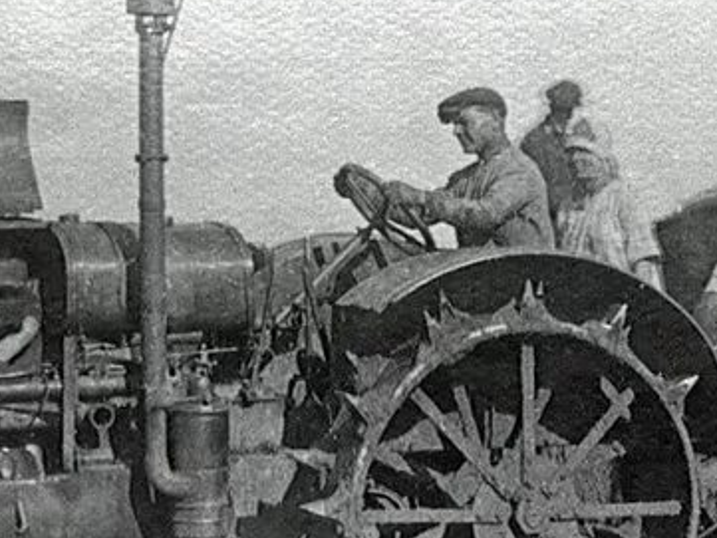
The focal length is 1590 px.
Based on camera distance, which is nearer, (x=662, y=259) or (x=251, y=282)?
(x=251, y=282)

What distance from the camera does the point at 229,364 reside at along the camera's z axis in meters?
5.03

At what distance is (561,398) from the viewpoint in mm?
5031

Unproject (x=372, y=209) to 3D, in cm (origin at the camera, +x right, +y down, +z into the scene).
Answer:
(5, -19, 511)

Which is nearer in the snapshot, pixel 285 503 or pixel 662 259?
pixel 285 503

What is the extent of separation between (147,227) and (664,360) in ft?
5.55

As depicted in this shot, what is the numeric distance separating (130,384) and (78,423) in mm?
190

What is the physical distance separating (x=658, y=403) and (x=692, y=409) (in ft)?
1.11

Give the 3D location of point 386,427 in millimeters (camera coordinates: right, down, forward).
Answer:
(82, 469, 4690)

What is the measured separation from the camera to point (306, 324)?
16.5ft

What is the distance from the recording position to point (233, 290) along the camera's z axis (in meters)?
4.91

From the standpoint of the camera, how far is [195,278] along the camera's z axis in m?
4.86

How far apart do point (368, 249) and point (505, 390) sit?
0.66m

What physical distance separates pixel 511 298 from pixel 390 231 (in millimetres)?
535

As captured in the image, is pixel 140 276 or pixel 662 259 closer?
pixel 140 276

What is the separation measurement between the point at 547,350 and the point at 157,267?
119 cm

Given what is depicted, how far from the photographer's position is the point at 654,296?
191 inches

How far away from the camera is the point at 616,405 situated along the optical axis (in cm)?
476

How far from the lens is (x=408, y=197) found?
16.5 ft

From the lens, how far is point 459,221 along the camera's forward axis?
16.8ft

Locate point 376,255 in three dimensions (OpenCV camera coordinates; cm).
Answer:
(6, -4, 519)
